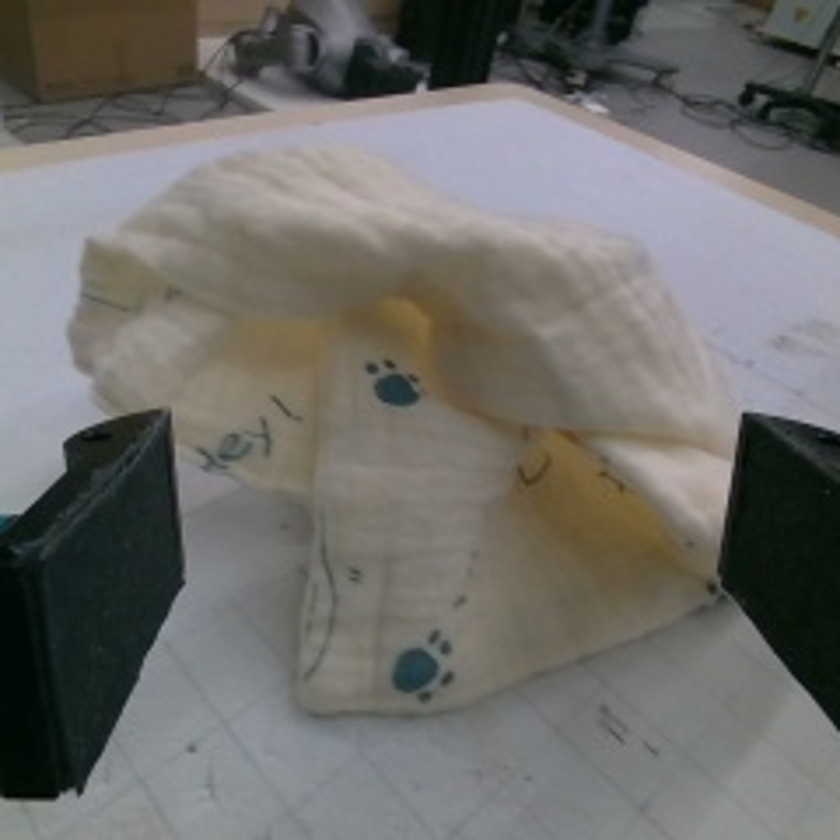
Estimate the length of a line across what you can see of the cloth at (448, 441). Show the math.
True size: about 14.5 cm
Opposite edges: (259, 156), (588, 651)
Size in the image = sqrt((588 - 259)^2 + (651 - 156)^2) = 594 px
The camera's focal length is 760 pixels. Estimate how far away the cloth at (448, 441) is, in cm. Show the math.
Distance = focal length * true size / size in the image = 760 * 14.5 / 594 = 18.6 cm
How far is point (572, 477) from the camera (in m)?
0.217
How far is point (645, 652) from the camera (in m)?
0.196
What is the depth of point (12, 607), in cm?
6.4
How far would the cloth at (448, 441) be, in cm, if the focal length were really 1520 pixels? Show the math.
Distance = focal length * true size / size in the image = 1520 * 14.5 / 594 = 37.1 cm
